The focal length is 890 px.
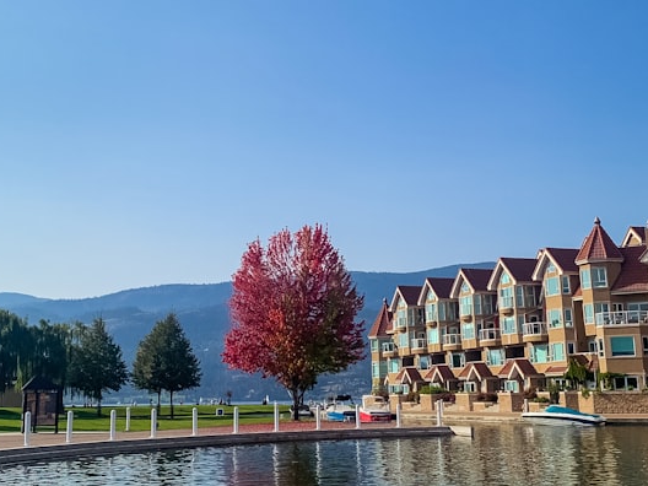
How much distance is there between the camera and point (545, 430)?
56.9 meters

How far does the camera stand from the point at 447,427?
51.2 metres

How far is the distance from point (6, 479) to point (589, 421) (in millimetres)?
41053

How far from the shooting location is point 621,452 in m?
39.8

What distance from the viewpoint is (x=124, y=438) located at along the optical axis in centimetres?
4396

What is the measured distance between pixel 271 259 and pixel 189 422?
13363mm

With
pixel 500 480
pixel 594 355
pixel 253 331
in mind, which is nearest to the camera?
pixel 500 480

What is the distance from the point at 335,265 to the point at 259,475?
2709cm

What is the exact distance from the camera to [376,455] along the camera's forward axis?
40.2 m

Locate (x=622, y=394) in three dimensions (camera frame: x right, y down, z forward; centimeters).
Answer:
(2149, 1083, 6568)

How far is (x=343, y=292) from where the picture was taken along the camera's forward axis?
5869cm

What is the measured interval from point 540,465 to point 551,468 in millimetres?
1003

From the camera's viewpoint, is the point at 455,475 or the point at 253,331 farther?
the point at 253,331

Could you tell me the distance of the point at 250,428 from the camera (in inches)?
2045

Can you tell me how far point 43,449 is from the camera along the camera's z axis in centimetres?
3920

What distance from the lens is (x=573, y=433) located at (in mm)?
53031

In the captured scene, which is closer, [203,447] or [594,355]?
[203,447]

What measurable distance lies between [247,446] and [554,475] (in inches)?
735

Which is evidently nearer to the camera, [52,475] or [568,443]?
[52,475]

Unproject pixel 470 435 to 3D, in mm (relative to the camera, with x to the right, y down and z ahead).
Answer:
(7852, 10257, 48941)

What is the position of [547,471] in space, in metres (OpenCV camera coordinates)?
(7.94, 8.09, 32.53)

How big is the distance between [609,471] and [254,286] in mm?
30027

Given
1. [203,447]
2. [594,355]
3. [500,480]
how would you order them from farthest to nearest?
[594,355] > [203,447] > [500,480]
